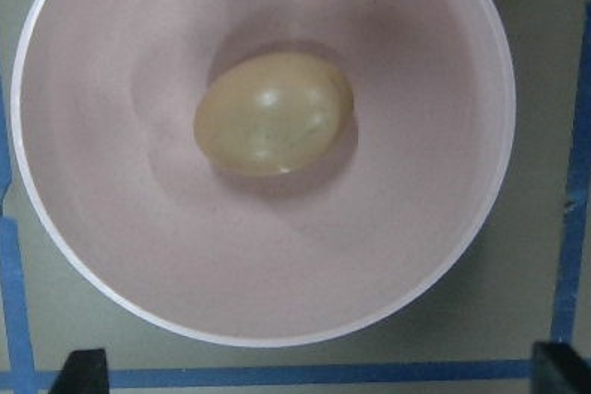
In its own frame, the gripper should go toward the egg near (x=275, y=114) by 0.8 cm left and 5.0 cm up.
To be level with the egg near (x=275, y=114), the gripper must still advance 8.3 cm.
